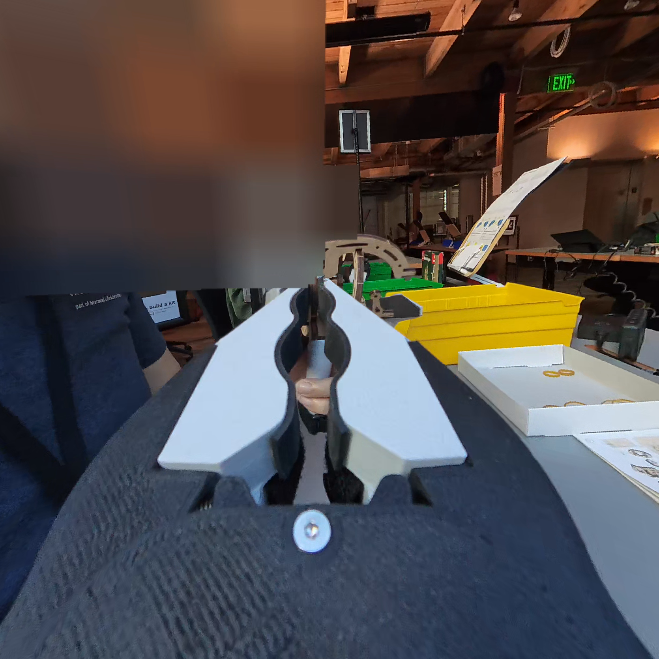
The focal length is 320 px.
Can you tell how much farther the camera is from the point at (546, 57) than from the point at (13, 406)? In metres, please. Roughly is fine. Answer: approximately 4.1 m
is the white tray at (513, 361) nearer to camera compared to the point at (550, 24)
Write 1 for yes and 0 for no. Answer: 1
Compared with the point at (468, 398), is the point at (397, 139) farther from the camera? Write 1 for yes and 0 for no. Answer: 1
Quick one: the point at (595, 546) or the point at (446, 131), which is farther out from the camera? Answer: the point at (446, 131)
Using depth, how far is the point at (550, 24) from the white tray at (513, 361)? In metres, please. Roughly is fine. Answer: approximately 4.7 m
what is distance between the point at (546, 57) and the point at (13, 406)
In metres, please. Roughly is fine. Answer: approximately 6.4 m
